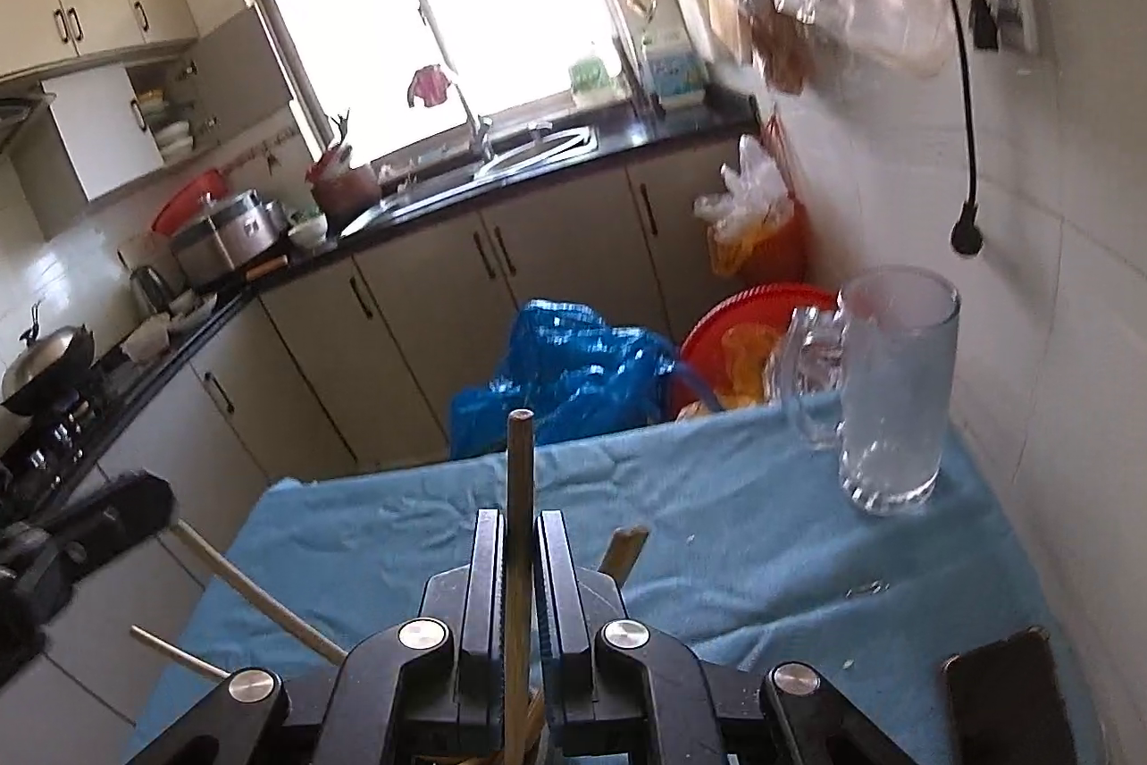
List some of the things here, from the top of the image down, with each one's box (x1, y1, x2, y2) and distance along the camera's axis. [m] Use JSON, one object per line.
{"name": "stainless steel sink", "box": [475, 127, 597, 180], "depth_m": 1.431}
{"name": "clear plastic bag", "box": [693, 135, 793, 245], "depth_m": 0.925}
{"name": "silver rice cooker", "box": [170, 189, 285, 290], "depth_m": 1.391}
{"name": "blue plastic bag", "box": [450, 300, 676, 458], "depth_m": 0.685}

